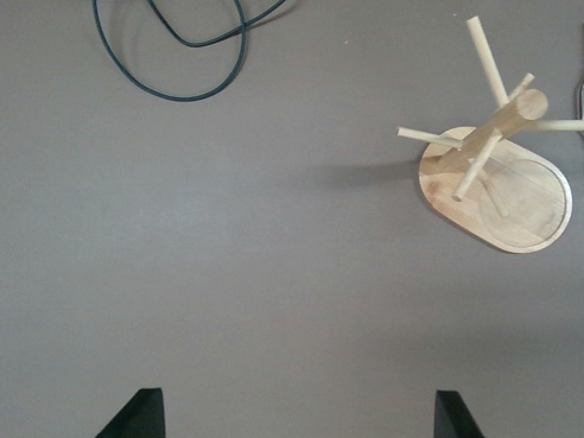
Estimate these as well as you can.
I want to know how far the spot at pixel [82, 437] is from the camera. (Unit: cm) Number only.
66.4
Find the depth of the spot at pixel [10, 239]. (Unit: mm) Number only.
688
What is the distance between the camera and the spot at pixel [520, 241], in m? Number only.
0.606
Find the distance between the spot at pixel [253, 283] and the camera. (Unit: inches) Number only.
25.6
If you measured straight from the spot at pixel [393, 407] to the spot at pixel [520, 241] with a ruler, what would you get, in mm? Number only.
290
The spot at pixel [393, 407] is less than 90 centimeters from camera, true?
yep
